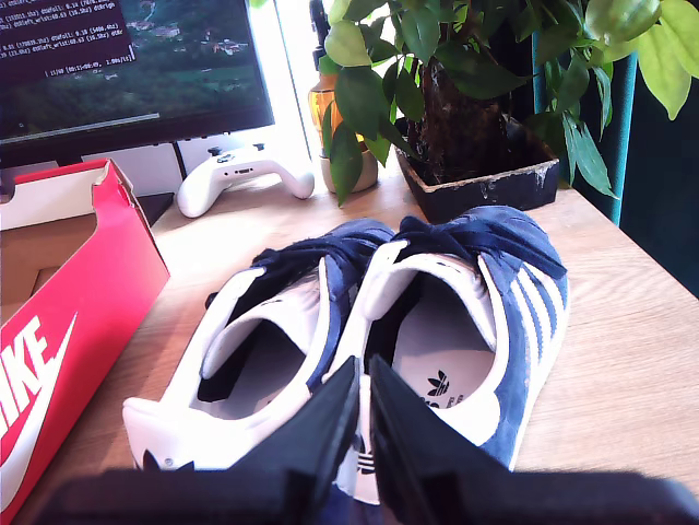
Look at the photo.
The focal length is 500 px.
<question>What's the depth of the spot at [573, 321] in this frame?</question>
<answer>~12.6 inches</answer>
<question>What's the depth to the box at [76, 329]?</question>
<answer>~12.6 inches</answer>
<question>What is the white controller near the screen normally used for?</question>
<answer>Playing video games</answer>
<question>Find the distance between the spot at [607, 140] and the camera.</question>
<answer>~20.7 inches</answer>
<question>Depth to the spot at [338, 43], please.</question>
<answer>~15.7 inches</answer>
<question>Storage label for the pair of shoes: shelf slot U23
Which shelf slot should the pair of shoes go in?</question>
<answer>U23</answer>
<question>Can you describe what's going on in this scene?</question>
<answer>A pair of blue and white sneakers sits on a wooden table, with dark gripper fingers in front of them. An open red box is on the left, and a white game controller and a leafy plant in a dark pot are behind the shoes. A screen showing text over a green landscape is at the back left.</answer>
